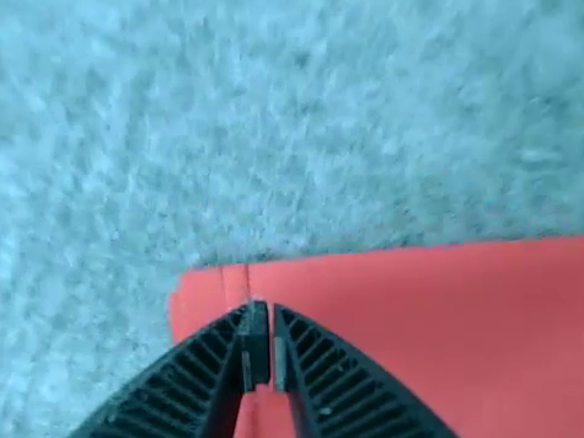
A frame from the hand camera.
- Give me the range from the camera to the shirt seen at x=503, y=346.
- I'd say 15.6 cm.
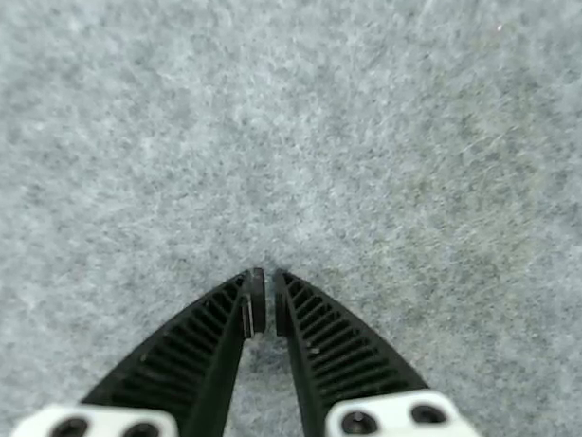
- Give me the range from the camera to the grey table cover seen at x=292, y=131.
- I'd say 11.5 cm.
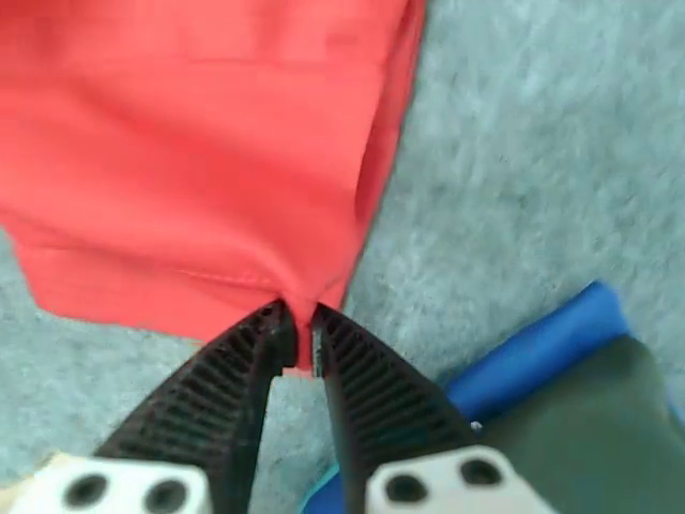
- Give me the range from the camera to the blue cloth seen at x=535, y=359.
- I'd say 17.9 cm.
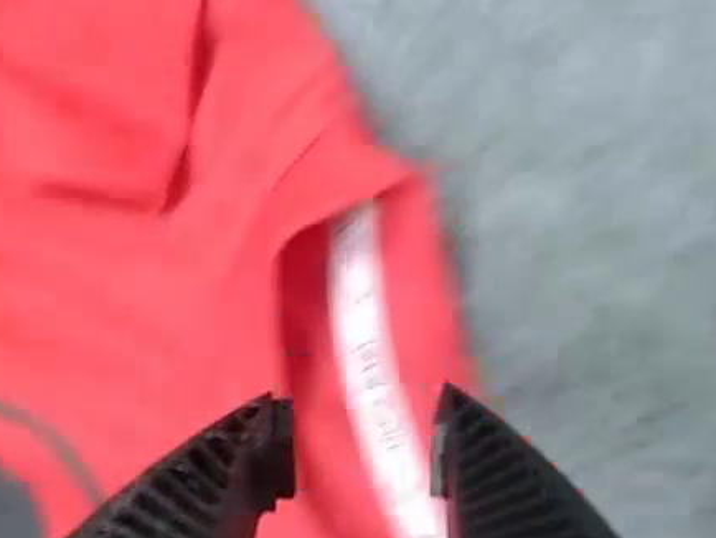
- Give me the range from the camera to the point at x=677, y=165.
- I'd say 17.9 cm.
